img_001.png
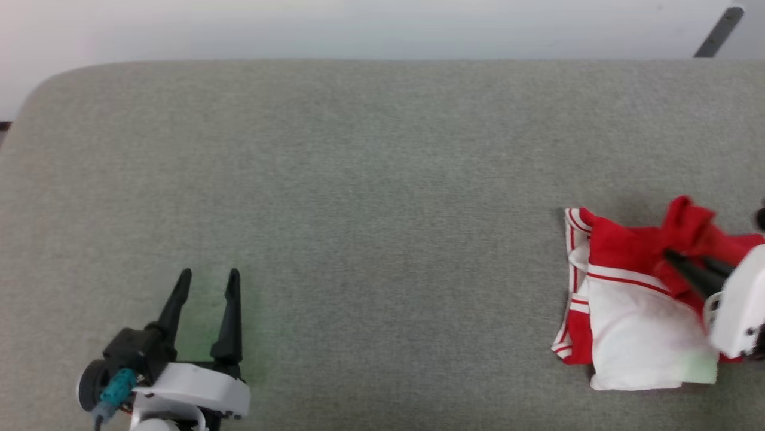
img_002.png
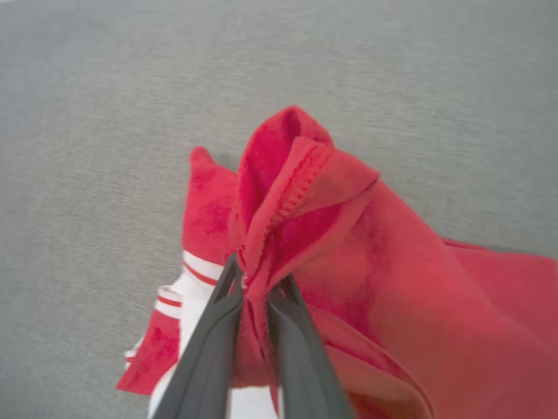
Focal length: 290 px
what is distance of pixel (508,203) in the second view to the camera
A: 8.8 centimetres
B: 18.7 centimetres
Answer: B
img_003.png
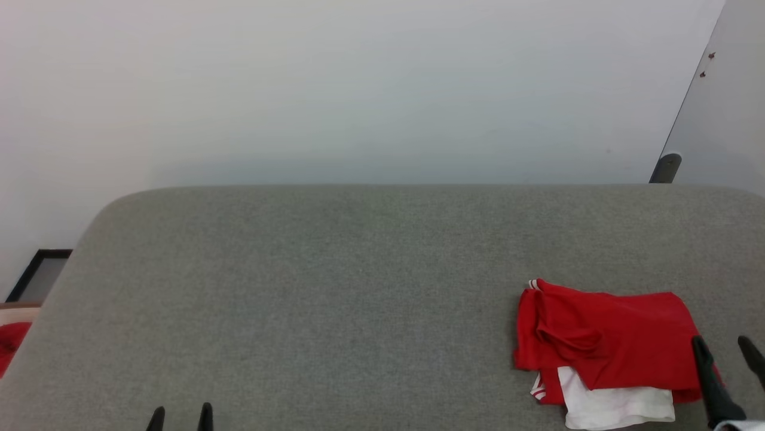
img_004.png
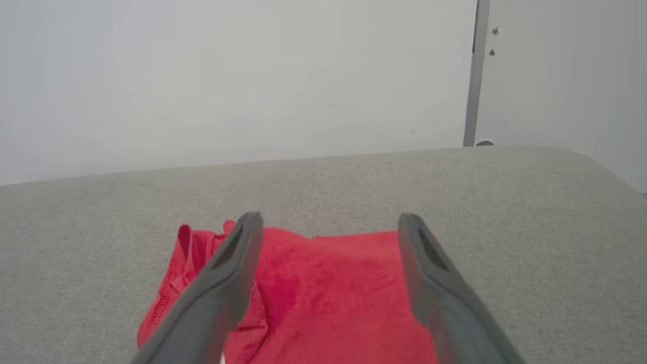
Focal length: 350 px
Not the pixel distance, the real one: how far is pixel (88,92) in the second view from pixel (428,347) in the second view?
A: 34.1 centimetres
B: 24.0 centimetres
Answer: A
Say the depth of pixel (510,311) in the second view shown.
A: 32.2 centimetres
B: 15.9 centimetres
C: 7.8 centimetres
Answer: B
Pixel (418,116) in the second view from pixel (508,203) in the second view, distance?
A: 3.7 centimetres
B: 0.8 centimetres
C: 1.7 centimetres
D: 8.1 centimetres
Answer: D
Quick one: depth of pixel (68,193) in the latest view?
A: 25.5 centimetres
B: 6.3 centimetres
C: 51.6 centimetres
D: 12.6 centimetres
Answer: C
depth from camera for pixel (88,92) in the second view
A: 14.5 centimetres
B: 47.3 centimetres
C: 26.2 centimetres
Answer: C
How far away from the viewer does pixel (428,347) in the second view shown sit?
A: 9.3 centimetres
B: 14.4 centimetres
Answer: B
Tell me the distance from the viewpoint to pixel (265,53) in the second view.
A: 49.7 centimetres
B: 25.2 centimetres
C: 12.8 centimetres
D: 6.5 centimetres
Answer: B
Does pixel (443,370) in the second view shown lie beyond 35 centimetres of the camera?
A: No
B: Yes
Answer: A
